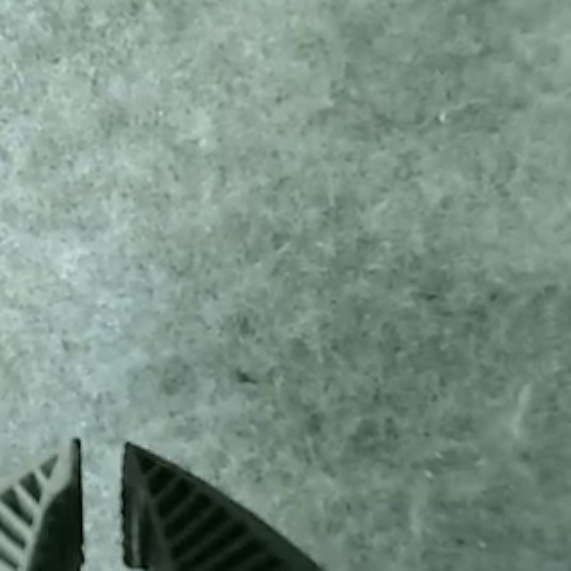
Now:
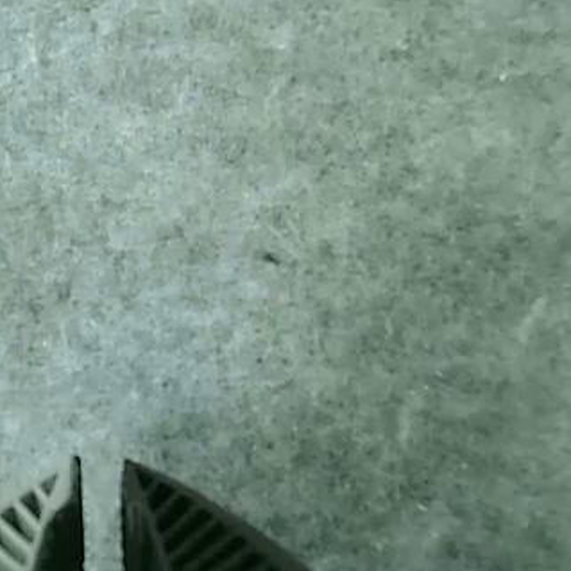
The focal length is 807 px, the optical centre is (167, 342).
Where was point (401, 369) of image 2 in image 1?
[400, 461]
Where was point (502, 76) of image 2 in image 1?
[441, 111]
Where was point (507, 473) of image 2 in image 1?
[525, 543]
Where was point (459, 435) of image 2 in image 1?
[469, 514]
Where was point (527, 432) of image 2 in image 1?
[537, 498]
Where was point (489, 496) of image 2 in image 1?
[511, 570]
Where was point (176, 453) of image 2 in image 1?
out of view
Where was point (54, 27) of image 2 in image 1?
out of view
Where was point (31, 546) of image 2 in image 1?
on the gripper
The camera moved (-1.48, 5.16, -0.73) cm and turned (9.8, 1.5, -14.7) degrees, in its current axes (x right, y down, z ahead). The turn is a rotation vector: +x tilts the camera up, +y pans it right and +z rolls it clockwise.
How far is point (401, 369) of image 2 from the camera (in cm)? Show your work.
Match in image 1: (400, 461)
Lens distortion: small
With the camera's turn undone = (400, 461) rotated by (-9.8, -1.5, 14.7) degrees = (331, 660)
Disparity in y = 660 - 369 = 291 px
Pixels from centre = 660 - 342 = 318 px
Depth = (focal length · move down - pixels from centre · move ahead) / disparity = (807 · 5.16 - 318 · (-0.73)) / 291 = (4164.12 - (-232.14)) / 291 = 4396.26 / 291 = 15.1 cm
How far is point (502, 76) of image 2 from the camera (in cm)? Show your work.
Match in image 1: (441, 111)
Lens distortion: small
With the camera's turn undone = (441, 111) rotated by (-9.8, -1.5, 14.7) degrees = (442, 325)
Disparity in y = 325 - 76 = 249 px
Pixels from centre = 325 - 342 = -17 px
Depth = (focal length · move down - pixels from centre · move ahead) / disparity = (807 · 5.16 - (-17) · (-0.73)) / 249 = (4164.12 - 12.41) / 249 = 4151.71 / 249 = 16.7 cm
